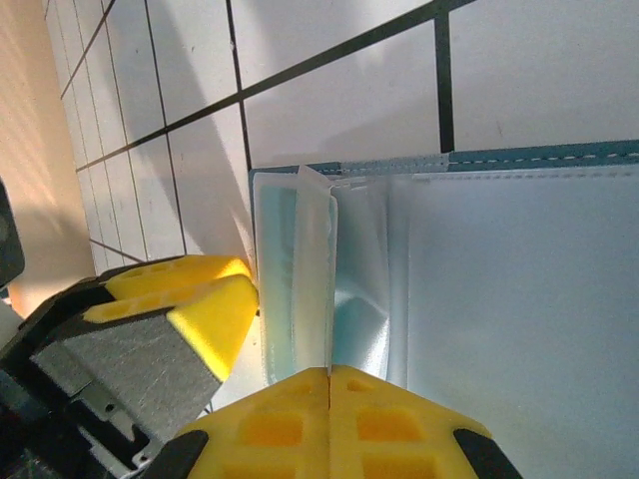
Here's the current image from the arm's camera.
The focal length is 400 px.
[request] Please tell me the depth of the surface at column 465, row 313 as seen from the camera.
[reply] approx. 9.9 cm
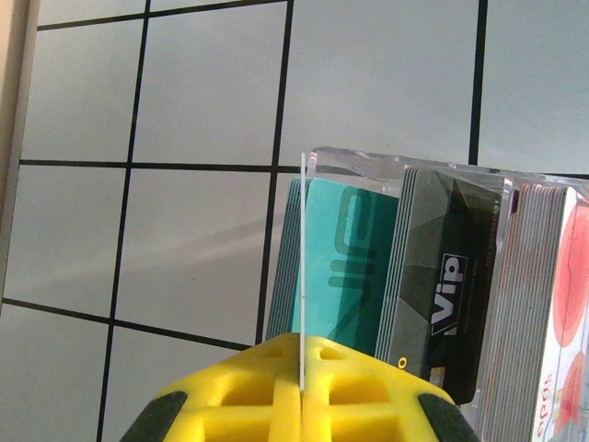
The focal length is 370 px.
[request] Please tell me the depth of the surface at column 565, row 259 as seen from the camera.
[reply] approx. 11.6 cm
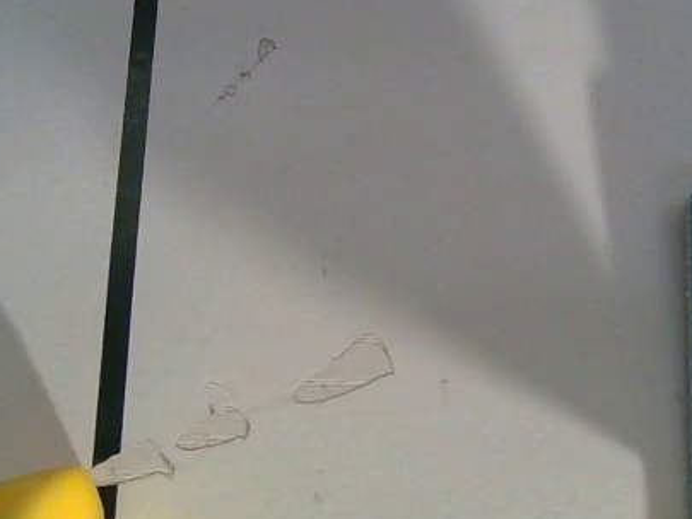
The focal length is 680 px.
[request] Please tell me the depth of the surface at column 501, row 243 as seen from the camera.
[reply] approx. 10.4 cm
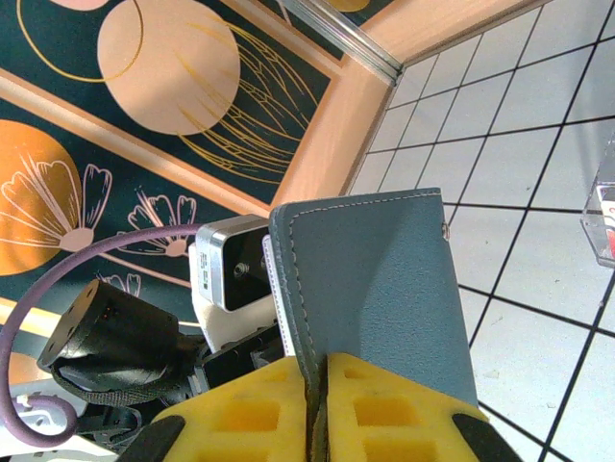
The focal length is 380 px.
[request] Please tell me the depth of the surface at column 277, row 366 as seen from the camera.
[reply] approx. 8.3 cm
